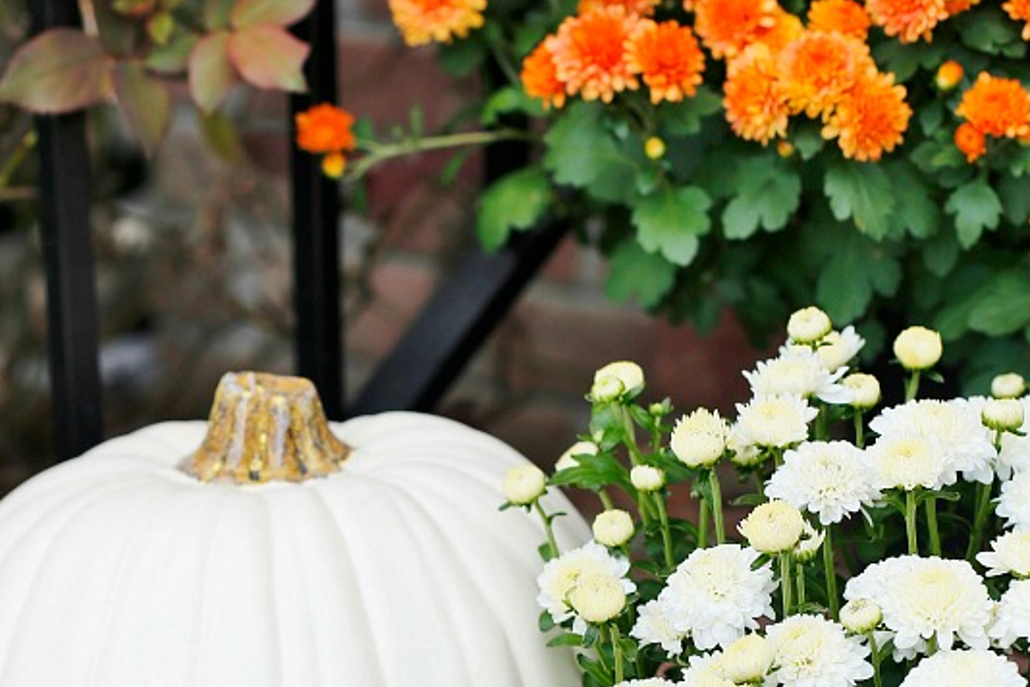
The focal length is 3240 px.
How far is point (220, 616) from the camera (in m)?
1.09
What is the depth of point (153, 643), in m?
1.09
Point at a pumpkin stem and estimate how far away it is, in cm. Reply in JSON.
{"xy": [267, 431], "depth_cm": 116.0}
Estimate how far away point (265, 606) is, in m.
1.09
